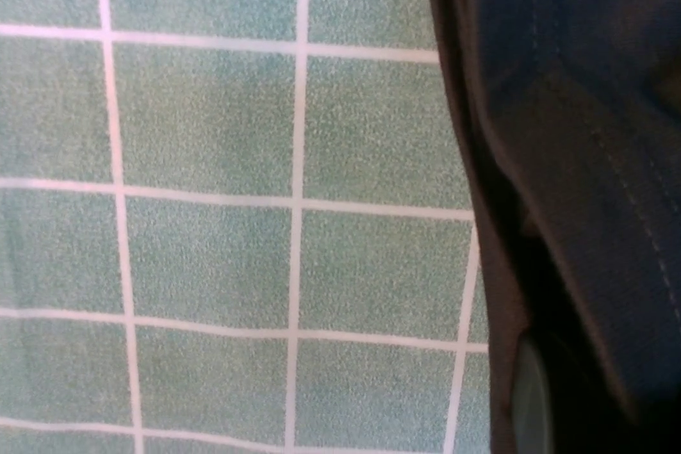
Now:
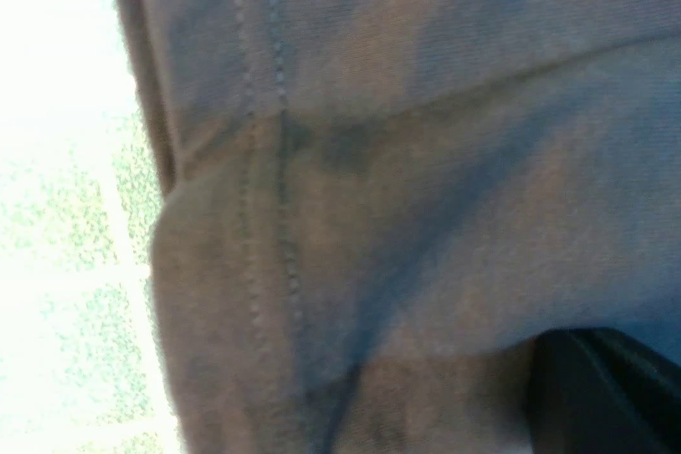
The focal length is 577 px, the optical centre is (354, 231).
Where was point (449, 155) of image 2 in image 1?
out of view
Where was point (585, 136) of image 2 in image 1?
out of view
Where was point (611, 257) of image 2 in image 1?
out of view
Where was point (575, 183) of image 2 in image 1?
out of view
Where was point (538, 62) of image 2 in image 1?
out of view
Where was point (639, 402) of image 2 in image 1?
on the gripper
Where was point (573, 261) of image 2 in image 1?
out of view
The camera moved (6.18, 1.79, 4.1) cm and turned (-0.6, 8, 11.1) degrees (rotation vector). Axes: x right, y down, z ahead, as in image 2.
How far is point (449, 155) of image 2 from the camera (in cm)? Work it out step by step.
Same point in image 1: out of view, so can't triangulate
Depth by eye ≈ 10.4 cm
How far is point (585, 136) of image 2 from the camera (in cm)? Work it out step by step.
Same point in image 1: out of view, so can't triangulate
Depth by eye ≈ 10.5 cm
